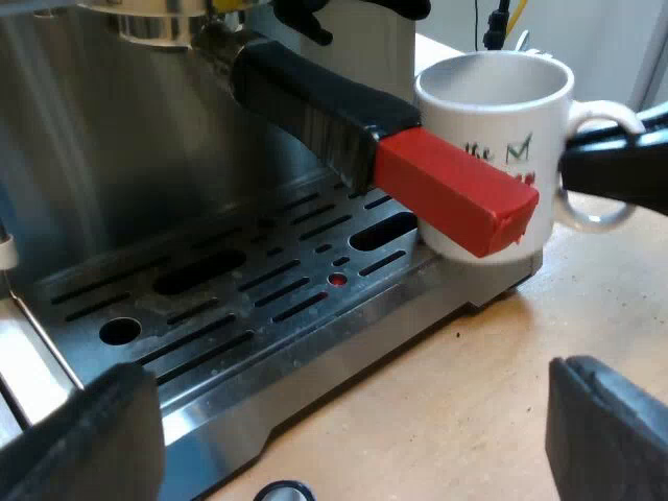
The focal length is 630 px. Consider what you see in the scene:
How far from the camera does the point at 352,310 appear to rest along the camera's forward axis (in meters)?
0.33

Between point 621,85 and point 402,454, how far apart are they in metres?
1.83

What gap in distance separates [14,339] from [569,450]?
0.27 meters

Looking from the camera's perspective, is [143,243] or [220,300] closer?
[220,300]

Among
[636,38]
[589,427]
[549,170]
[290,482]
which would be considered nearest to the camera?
[589,427]

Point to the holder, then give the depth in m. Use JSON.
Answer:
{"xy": [313, 104], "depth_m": 0.197}

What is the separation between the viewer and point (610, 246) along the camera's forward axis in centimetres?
48.8

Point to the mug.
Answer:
[490, 104]

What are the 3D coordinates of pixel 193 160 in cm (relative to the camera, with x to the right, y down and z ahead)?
(-8.3, -6.0, 35.6)

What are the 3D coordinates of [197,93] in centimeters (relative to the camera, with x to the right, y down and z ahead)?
(-7.6, -9.1, 33.6)

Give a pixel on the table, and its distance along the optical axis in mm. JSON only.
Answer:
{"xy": [471, 397], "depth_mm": 365}

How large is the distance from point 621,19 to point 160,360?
6.156 feet

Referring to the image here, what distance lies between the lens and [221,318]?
31.9 cm

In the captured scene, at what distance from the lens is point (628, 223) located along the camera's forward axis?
51.5 centimetres

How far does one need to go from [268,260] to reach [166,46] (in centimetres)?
14.3

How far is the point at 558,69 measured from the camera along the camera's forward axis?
1.092 ft

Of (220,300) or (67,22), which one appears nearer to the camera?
(67,22)

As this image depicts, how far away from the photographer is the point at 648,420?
9.0 centimetres

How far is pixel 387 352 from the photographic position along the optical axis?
358 mm

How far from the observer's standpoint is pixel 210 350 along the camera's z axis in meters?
0.30
